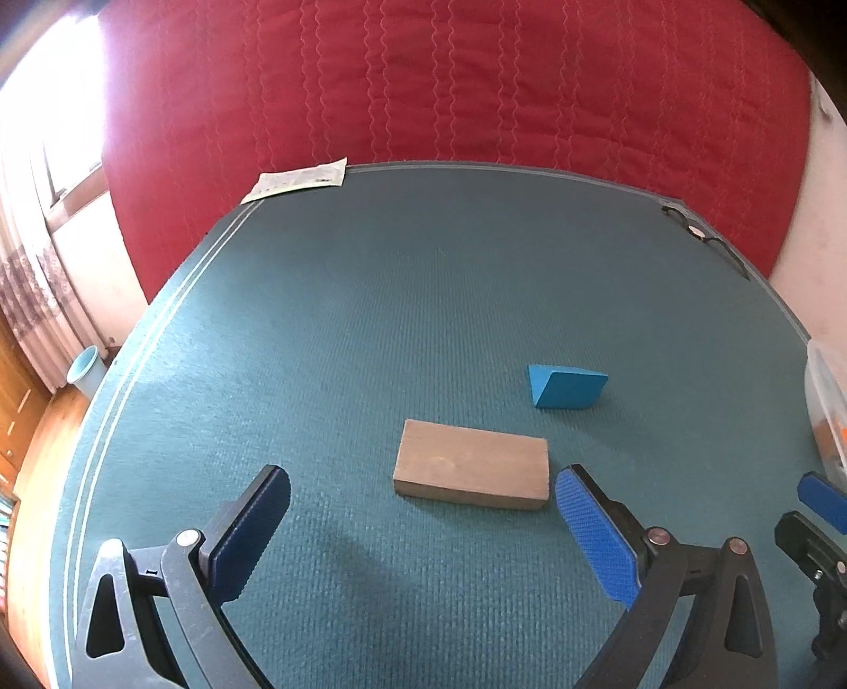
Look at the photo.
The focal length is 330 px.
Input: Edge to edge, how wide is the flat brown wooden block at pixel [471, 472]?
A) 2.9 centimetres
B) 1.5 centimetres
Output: A
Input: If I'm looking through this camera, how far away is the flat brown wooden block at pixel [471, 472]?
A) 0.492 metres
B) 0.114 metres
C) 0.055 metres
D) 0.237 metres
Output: B
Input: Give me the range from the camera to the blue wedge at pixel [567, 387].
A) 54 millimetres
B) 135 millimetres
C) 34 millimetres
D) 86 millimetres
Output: B
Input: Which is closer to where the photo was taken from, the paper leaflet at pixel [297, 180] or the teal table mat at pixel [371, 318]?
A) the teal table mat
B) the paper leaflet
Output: A
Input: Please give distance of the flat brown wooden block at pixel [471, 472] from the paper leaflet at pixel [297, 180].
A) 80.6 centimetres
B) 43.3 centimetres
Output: B
